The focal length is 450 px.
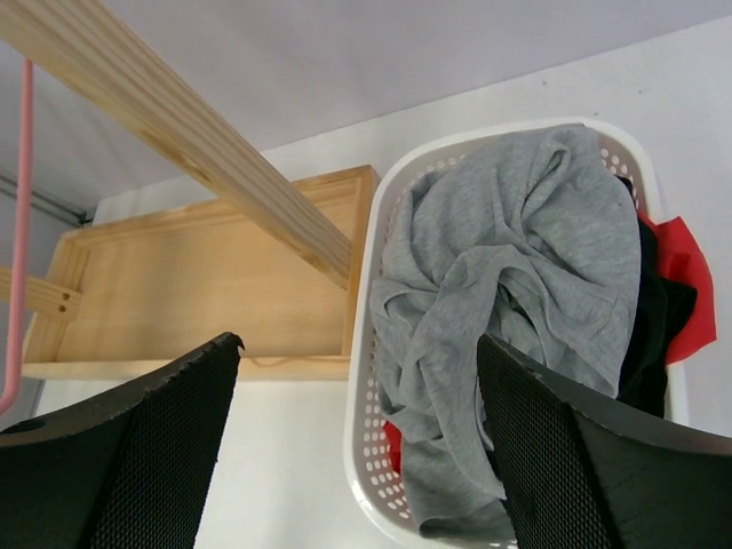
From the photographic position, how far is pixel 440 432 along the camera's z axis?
33.4cm

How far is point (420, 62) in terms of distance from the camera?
0.52m

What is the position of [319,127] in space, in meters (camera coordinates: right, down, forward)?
(-0.065, -0.212, 0.629)

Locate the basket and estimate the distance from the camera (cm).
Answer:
(368, 378), 39.4 cm

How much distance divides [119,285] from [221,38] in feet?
1.36

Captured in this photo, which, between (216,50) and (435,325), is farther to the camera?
(216,50)

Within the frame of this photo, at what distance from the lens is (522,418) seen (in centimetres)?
10.6

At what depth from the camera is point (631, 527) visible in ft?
0.21

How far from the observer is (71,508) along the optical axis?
0.06 meters

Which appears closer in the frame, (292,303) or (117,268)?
(292,303)

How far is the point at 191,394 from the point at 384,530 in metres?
0.28

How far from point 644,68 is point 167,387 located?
1.840 feet

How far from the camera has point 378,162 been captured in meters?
0.57

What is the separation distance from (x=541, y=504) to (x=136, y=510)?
81 mm

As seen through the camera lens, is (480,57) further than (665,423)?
Yes

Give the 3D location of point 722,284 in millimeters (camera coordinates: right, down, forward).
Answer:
(297, 5, 369)

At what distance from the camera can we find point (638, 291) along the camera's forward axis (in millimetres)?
262

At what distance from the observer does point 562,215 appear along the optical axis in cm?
28.0
